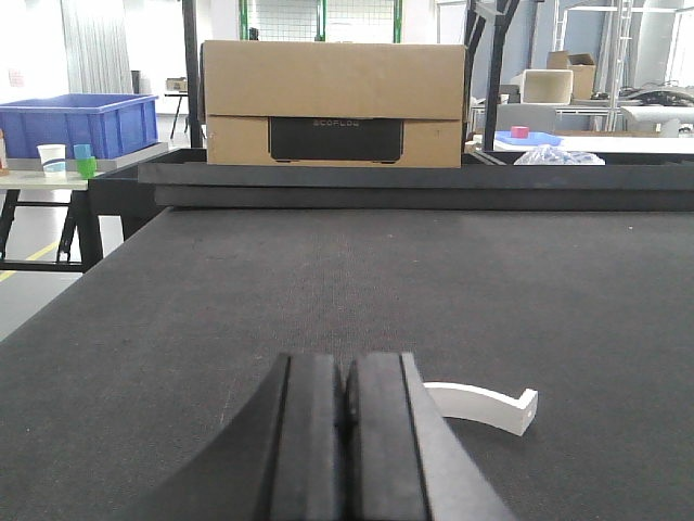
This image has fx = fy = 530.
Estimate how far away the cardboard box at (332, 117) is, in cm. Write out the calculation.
True size ≈ 20.8 cm
Opposite edges: (331, 166), (334, 44)
Apparent size = √((334 - 331)² + (166 - 44)²) = 122 px
Distance from the camera = focal length × true size / apparent size = 530 × 20.8 / 122 = 90.4 cm
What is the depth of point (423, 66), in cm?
91.8
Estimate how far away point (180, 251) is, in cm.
73.5
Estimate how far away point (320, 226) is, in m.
0.85
